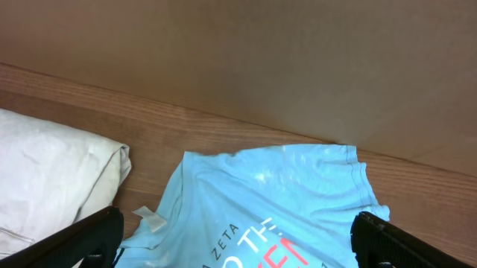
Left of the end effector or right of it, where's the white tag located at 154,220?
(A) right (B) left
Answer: (B)
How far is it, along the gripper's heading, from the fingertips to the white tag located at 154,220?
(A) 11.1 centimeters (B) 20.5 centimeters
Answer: (B)
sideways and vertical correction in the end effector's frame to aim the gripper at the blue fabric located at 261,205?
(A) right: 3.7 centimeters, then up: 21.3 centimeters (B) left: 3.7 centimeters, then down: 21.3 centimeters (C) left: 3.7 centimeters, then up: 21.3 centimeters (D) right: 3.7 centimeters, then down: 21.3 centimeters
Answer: (D)
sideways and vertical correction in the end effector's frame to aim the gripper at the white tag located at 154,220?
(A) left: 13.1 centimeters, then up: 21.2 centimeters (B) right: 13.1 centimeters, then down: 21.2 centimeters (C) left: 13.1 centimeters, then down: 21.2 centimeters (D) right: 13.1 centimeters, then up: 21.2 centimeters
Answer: (C)
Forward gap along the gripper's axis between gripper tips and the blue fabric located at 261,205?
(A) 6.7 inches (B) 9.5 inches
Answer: (B)
